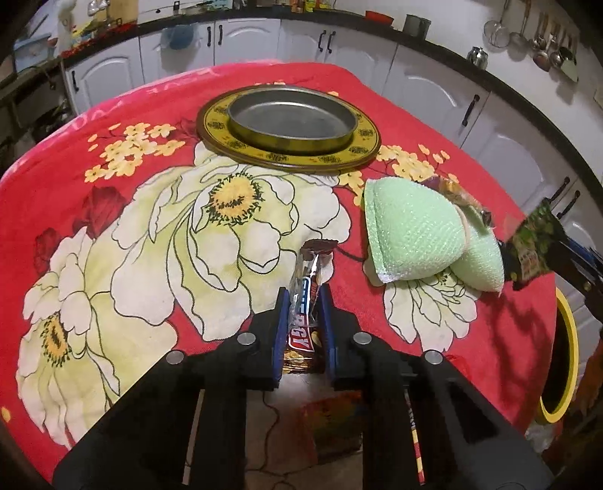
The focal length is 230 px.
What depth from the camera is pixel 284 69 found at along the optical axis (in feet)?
1.118

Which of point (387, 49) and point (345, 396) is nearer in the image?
point (345, 396)

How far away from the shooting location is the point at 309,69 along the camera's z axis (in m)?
0.348

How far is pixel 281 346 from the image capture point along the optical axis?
8.0 centimetres

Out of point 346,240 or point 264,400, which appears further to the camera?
point 346,240

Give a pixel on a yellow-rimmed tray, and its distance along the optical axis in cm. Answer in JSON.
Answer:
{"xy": [215, 124], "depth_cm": 19.6}

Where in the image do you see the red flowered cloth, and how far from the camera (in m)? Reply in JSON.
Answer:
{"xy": [151, 113], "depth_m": 0.213}

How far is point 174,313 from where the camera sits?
10.1cm

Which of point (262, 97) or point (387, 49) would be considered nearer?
point (262, 97)

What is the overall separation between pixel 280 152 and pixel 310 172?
0.035 meters

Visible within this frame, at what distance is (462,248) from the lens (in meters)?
0.131

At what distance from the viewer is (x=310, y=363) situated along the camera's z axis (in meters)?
0.098

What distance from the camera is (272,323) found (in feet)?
0.293

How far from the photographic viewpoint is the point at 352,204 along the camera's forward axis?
0.550 ft

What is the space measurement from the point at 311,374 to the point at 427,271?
3.65 inches

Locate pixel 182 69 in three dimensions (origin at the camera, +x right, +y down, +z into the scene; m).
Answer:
(-0.640, -0.922, 0.874)

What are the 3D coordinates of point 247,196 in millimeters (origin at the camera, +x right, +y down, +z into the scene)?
(-35, -29, 149)

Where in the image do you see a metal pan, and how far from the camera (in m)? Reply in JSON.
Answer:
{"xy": [290, 124], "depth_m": 0.227}

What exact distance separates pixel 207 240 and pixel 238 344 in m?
0.070

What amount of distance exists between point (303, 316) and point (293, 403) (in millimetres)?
45

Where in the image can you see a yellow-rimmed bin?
[563,358]
